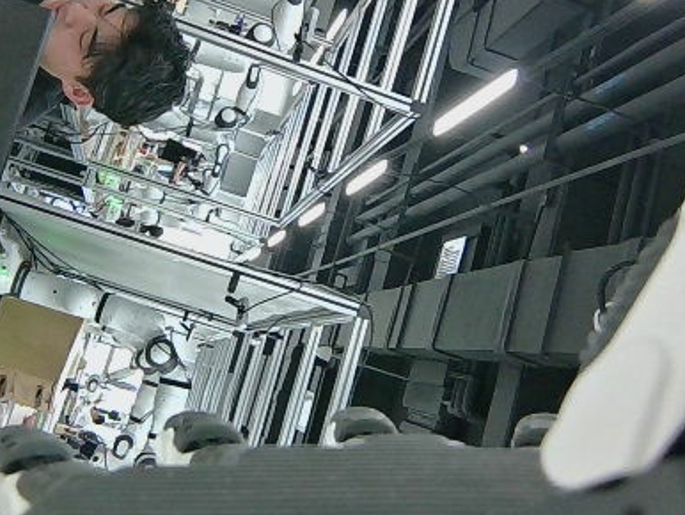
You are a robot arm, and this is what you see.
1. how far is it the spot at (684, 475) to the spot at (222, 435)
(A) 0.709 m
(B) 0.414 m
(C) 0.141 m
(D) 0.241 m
(C)
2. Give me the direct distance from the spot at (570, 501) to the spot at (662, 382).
0.018 m.
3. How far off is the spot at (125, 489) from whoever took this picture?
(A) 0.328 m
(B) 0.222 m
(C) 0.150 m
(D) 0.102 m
(D)
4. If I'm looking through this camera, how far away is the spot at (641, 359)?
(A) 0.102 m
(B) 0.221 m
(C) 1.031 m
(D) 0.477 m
(A)
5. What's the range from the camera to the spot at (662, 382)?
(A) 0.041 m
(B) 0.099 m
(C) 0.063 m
(B)
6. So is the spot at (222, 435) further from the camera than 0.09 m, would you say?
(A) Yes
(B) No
(A)
